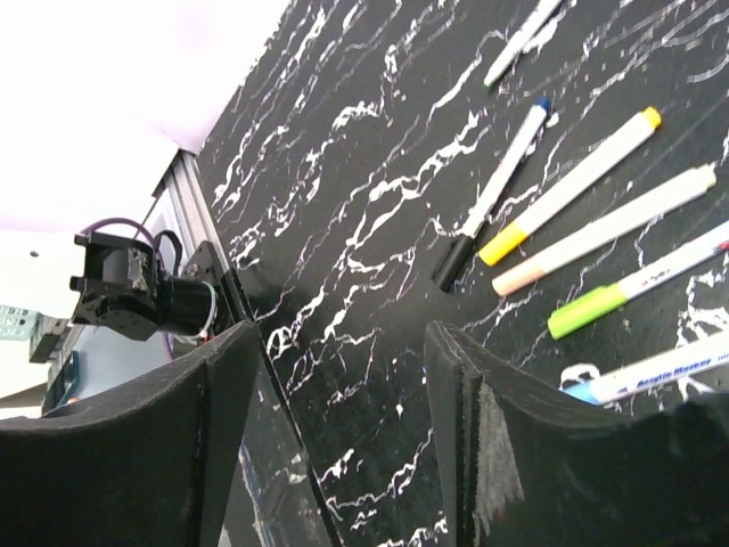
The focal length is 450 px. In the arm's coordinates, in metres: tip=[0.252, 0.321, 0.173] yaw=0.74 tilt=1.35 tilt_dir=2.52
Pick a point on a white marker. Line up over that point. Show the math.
White marker: at (707, 353)
Spot straight below the gripper: (529, 380)
Offset right in the image ≈ 0.087 m
Offset up in the image ≈ 0.000 m
Image right, in the arm's axes = (cos(yaw), sin(yaw)) = (cos(0.74), sin(0.74)) = (0.738, 0.674)
Image up, in the arm's axes = (-sin(yaw), cos(yaw)) = (-0.674, 0.738)
Move = offset right · image right + offset up · image up = 0.087 · (0.738, 0.674) + 0.000 · (-0.674, 0.738) = (0.064, 0.059) m
Goal = tip + move = (0.252, 0.321) + (0.064, 0.059) = (0.316, 0.380) m
Length of the move = √(0.064² + 0.059²) = 0.087 m
Already lined up (within 0.02 m)? 0.087 ≥ 0.02, so no
